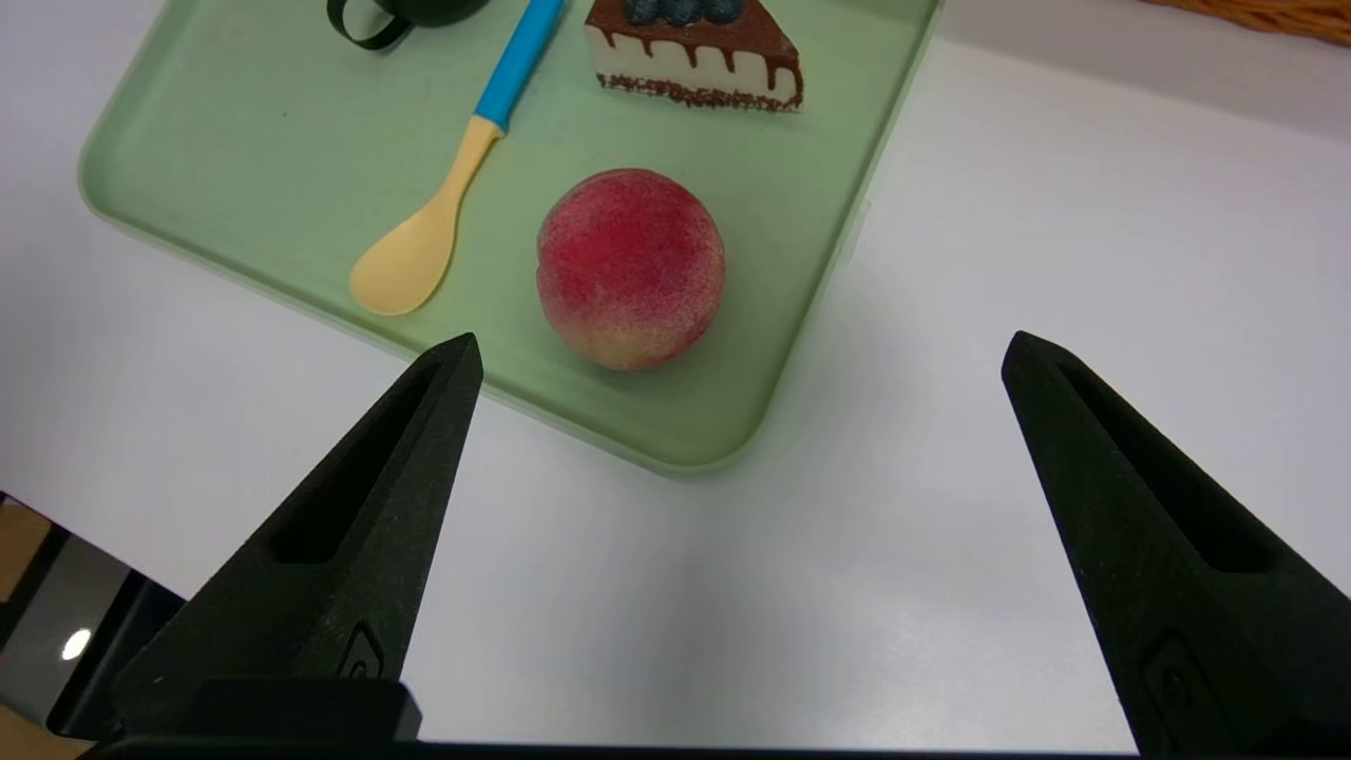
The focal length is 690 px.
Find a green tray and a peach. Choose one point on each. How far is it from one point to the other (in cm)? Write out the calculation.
Green tray: at (274, 140), depth ≈ 34.8 cm
Peach: at (630, 276), depth ≈ 23.2 cm
Gap in the image plane ≈ 21.0 cm
Depth gap = 34.8 - 23.2 = 11.6 cm
Total distance = √(gap in the image plane² + depth gap²) = √(21.0² + 11.6²) = 24.0 cm
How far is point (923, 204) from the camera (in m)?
0.29
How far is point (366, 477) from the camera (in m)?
0.09
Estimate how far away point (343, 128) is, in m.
0.34
